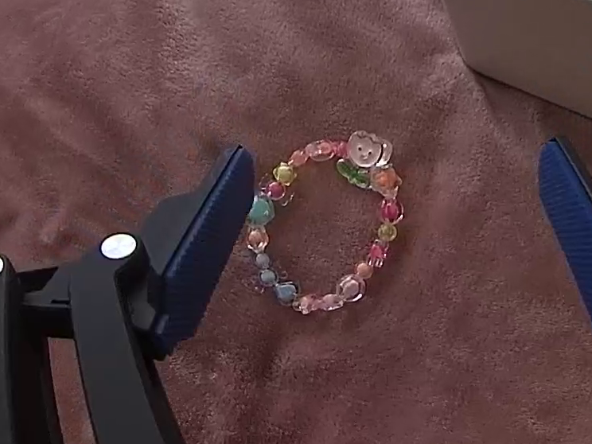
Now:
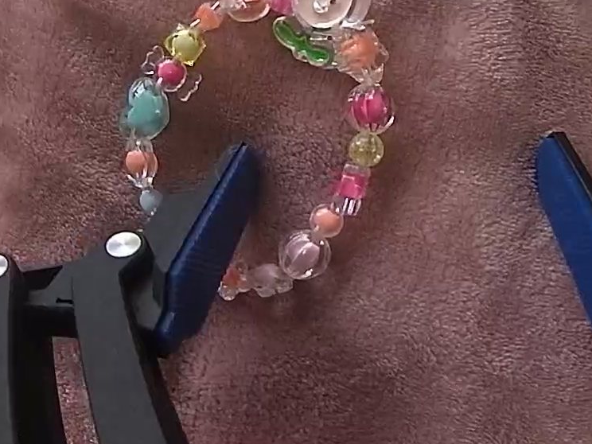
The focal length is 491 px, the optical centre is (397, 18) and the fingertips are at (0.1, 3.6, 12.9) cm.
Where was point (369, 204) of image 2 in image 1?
[388, 262]
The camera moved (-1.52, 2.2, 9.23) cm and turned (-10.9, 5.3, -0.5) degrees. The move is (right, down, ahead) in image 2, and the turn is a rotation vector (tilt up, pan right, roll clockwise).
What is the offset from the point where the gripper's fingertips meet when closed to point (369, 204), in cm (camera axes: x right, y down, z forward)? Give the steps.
In image 1: (388, 262)
Lens distortion: too large to triangulate
Depth ≈ 10.2 cm
Right of the camera ≈ -0.6 cm
Down from the camera ≈ 4.1 cm
From the fingertips = (right, down, depth) − fingertips = (-0.6, 4.1, 10.2) − (0.1, 3.6, 12.9) = (-0.7, 0.5, -2.7) cm
Between the fingers? maybe
